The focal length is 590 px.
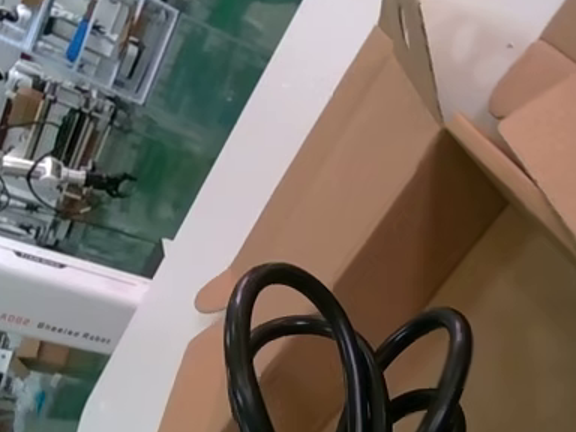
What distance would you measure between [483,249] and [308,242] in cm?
11.5

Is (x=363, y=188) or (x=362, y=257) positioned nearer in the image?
(x=362, y=257)

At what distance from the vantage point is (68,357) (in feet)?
16.322

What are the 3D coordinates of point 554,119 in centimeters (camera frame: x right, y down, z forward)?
(9.2, -3.3, 19.9)

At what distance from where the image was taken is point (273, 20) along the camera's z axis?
366.8 cm

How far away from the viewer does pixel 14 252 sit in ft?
7.127

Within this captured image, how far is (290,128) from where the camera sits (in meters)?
0.517

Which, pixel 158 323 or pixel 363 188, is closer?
pixel 363 188

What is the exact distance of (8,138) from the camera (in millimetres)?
6316

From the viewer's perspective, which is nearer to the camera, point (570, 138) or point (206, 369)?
point (570, 138)

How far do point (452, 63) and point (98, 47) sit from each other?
6.095 meters

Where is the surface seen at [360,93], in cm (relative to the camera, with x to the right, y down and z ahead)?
(5.0, -8.2, 40.6)

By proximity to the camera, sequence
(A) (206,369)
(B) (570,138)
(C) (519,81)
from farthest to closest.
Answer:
(A) (206,369) > (C) (519,81) > (B) (570,138)

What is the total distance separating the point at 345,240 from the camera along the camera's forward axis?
278 mm

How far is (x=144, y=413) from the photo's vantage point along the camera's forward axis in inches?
23.81

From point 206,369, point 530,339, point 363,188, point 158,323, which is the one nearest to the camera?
point 530,339

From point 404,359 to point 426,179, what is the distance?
90 mm

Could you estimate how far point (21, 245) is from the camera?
7.366 feet

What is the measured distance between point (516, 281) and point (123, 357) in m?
0.628

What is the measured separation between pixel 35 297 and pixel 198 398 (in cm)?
193.7

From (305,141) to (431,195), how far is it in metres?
0.232

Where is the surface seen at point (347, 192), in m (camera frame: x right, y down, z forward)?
(0.032, -0.012, 0.320)

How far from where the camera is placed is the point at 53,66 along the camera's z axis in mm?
6078
